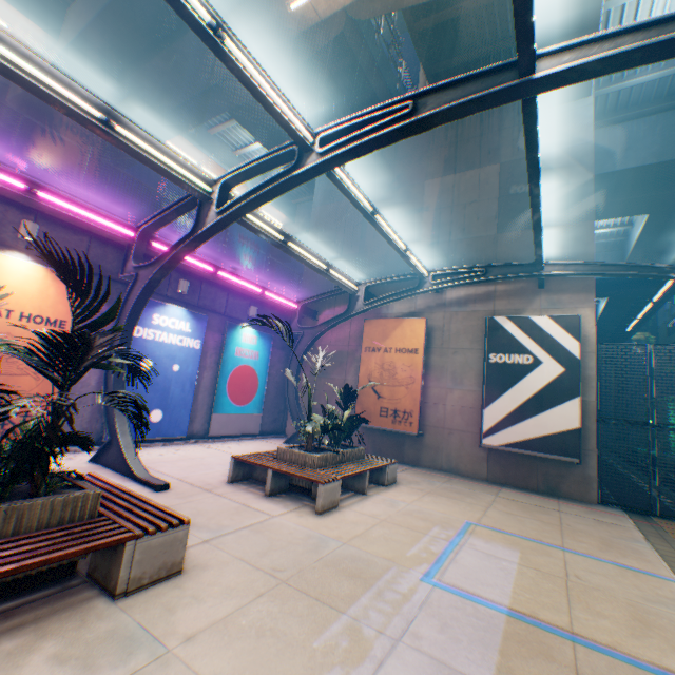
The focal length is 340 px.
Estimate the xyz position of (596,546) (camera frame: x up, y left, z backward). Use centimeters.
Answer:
(-403, -499, -650)

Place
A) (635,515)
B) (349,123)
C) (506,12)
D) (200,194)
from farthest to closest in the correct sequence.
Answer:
(506,12), (635,515), (200,194), (349,123)

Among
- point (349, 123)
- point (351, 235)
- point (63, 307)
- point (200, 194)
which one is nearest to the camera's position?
point (349, 123)

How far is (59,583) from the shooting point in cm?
361

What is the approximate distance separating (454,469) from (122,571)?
36.0 ft

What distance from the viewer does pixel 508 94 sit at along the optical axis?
4.66 m

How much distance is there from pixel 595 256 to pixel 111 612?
32.7 metres

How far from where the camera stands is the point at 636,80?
41.5 ft

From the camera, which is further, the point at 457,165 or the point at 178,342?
the point at 457,165

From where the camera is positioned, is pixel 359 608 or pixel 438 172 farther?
pixel 438 172

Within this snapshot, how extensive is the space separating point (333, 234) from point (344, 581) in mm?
15366

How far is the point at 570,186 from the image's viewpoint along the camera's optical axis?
1196cm

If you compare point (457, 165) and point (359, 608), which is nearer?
point (359, 608)

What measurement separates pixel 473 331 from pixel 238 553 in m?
10.8

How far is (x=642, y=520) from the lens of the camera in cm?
886

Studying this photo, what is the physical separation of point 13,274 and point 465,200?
581 inches

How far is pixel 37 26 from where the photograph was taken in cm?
1198

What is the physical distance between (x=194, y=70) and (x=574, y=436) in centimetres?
1669

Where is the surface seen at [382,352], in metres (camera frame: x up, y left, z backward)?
(-0.61, -1.80, -13.53)

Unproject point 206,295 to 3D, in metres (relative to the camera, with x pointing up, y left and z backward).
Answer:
(1.53, 4.83, -12.42)

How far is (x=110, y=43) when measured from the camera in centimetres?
1140

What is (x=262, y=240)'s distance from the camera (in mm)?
25969

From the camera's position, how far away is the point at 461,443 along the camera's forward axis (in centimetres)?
1215
